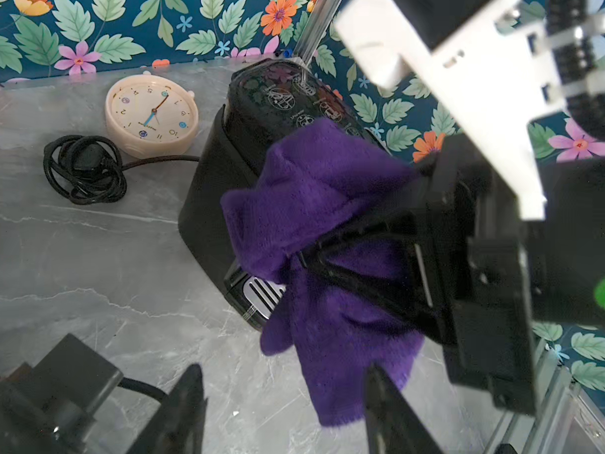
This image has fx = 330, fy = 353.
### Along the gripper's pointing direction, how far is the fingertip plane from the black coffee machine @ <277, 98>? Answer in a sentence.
It's 21.7 centimetres.

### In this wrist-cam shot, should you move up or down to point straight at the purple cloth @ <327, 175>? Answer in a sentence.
Move up in the image.

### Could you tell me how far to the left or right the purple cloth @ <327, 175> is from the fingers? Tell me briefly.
For the purple cloth @ <327, 175>: 1.7 centimetres right.

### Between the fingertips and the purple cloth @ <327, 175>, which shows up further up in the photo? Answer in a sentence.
In the photo, the purple cloth @ <327, 175> appears further up.

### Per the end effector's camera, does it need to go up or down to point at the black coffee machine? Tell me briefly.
Needs to go up.

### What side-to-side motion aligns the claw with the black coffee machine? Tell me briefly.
Close to 1.1 centimetres left.

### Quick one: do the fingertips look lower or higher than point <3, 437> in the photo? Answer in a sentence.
The fingertips are higher in the photo.

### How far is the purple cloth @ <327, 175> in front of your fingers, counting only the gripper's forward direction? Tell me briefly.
7.4 centimetres forward.

